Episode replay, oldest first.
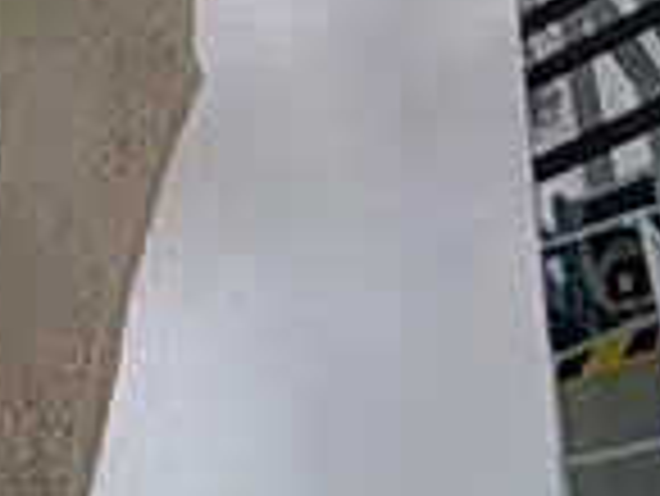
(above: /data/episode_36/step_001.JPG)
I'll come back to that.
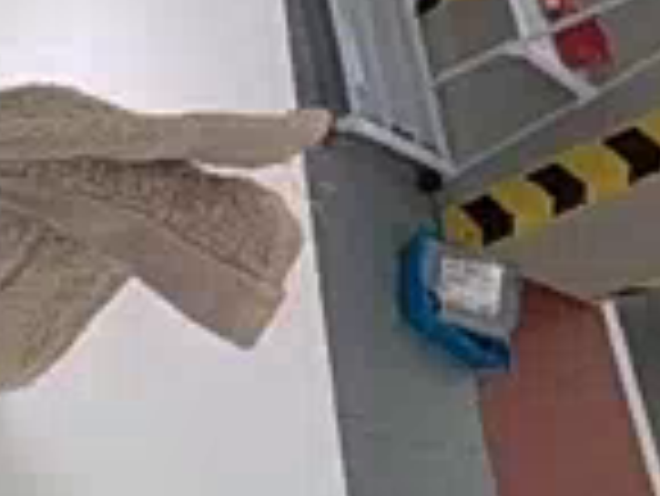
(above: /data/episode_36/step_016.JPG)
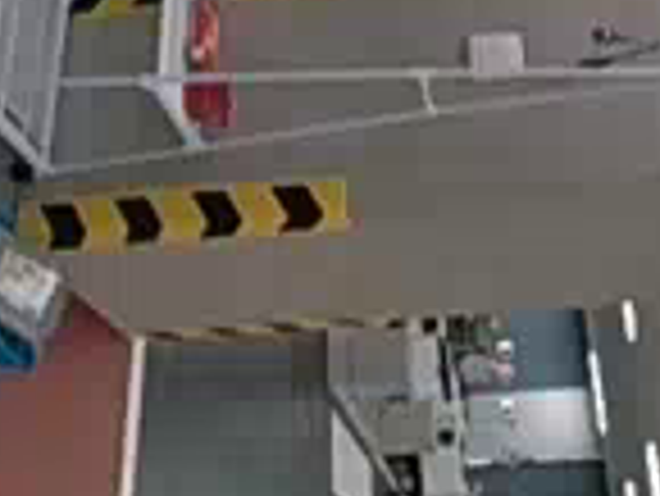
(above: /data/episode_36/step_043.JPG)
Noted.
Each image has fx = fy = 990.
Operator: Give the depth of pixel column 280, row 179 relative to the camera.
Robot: 227.4 centimetres
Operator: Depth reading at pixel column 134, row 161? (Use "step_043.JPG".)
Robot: 232.2 centimetres
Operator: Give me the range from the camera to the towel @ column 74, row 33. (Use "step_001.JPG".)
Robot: 27.4 centimetres
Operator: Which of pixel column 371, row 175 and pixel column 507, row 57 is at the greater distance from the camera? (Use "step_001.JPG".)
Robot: pixel column 507, row 57
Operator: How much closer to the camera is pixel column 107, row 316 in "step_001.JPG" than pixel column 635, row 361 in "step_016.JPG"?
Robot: 285.4 centimetres
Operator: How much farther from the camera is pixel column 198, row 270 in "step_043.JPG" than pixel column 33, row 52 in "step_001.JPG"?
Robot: 228.8 centimetres
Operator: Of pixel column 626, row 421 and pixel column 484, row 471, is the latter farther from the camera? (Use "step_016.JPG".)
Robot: no
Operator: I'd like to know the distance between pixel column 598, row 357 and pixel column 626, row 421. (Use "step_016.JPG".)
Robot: 19.1 centimetres
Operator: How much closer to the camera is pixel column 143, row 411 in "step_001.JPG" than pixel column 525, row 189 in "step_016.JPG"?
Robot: 201.5 centimetres
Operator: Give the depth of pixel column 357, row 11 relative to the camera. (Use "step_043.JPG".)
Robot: 241.7 centimetres
